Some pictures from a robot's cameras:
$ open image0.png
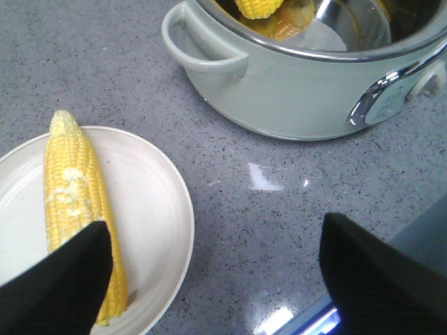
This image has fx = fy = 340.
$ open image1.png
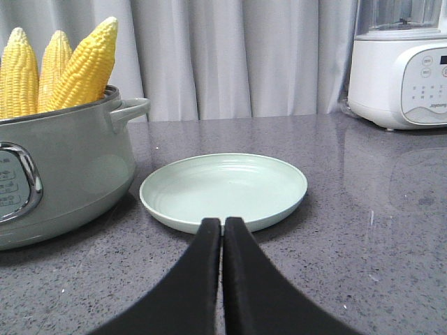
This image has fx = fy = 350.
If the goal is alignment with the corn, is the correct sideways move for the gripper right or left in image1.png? left
